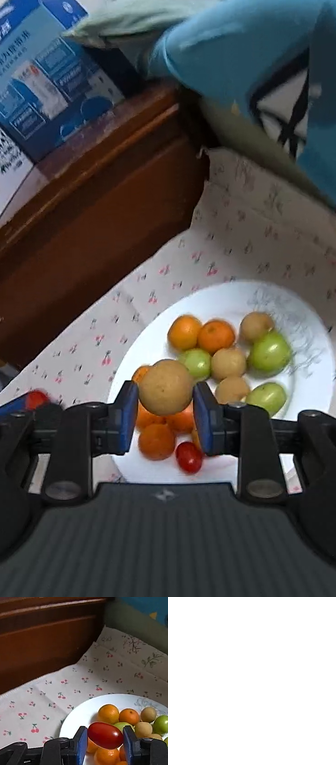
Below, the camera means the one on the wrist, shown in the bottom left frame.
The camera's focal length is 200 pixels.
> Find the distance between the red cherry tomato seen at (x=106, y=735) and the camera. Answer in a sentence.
The camera depth at the red cherry tomato seen at (x=106, y=735) is 13.6 cm.
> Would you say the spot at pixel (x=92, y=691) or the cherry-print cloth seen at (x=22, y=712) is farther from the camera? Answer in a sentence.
Of the spot at pixel (x=92, y=691) and the cherry-print cloth seen at (x=22, y=712), the more remote from the camera is the spot at pixel (x=92, y=691).
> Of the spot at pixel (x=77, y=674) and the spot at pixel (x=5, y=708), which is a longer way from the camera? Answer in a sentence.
When the spot at pixel (x=77, y=674) and the spot at pixel (x=5, y=708) are compared by camera distance, the farther is the spot at pixel (x=77, y=674).
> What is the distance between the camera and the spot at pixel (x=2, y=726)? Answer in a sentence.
The spot at pixel (x=2, y=726) appears at a camera distance of 28.7 cm.
